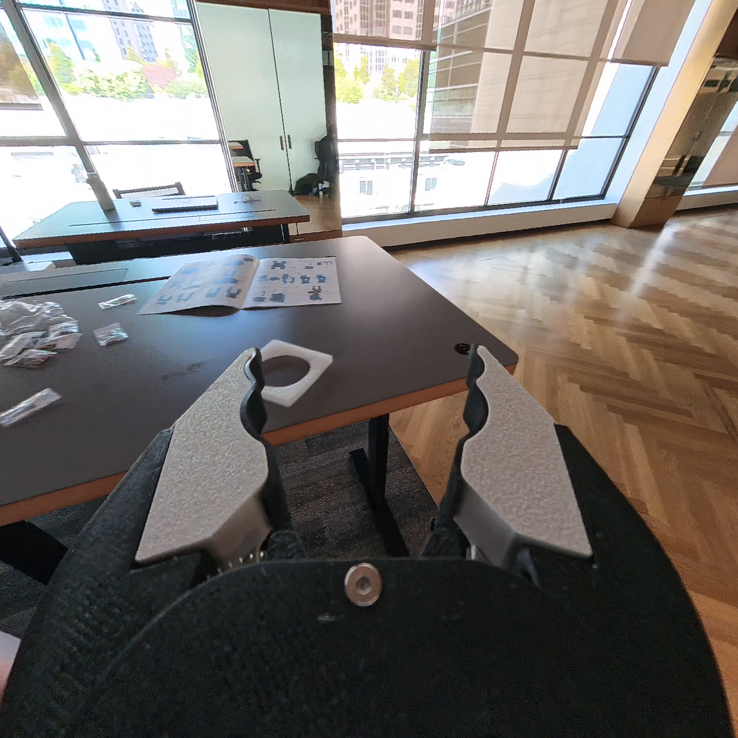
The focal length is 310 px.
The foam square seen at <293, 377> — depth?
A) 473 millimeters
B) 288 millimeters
A
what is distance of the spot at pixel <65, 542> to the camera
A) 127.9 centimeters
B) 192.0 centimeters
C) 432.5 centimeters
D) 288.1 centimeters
A
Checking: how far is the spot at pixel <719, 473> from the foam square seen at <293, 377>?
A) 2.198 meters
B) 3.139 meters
A
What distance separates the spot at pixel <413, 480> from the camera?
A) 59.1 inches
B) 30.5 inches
A
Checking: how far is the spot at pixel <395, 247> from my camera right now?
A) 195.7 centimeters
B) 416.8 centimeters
B
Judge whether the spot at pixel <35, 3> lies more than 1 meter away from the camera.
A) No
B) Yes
B
